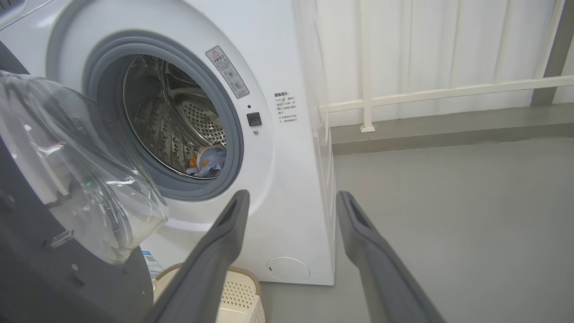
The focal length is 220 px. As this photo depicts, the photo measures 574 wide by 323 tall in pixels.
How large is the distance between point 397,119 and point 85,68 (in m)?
1.17

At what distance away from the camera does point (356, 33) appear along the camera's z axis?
0.90 m

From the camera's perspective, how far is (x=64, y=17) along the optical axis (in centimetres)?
30.9

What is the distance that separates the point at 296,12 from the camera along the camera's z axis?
0.865 ft

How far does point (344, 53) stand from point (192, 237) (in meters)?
0.92

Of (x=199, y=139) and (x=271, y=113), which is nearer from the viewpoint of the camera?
(x=271, y=113)

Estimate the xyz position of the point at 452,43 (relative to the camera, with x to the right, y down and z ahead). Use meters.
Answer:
(0.673, -0.472, 0.839)

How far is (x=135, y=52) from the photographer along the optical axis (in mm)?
330

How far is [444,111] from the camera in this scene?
1.02 meters

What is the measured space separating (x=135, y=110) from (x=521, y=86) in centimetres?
138.3

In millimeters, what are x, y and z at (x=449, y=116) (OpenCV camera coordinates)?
(783, -215, 1014)

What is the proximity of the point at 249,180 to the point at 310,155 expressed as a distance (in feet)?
0.45

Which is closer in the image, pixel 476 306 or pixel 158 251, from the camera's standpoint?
pixel 476 306

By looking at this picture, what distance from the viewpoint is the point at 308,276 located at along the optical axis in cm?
49.4

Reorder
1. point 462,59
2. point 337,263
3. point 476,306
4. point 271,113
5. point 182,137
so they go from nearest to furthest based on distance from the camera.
1. point 271,113
2. point 476,306
3. point 337,263
4. point 182,137
5. point 462,59

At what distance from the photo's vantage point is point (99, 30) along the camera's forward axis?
0.32m

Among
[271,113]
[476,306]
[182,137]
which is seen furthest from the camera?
[182,137]

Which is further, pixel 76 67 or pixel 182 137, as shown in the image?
pixel 182 137

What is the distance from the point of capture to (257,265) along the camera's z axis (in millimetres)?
512

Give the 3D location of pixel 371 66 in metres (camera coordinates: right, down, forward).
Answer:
(0.382, -0.417, 0.944)

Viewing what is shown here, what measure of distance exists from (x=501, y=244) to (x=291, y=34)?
2.245 ft

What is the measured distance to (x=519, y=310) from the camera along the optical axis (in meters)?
0.38

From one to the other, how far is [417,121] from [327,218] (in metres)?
0.89
